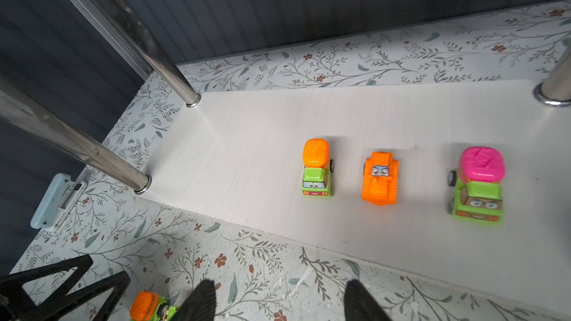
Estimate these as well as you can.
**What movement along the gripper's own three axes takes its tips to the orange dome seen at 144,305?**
0.161 meters left, 0.180 meters down, 0.111 meters forward.

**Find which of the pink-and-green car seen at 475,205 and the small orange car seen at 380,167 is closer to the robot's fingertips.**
The small orange car.

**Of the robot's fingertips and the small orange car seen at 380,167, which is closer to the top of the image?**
The small orange car seen at 380,167.

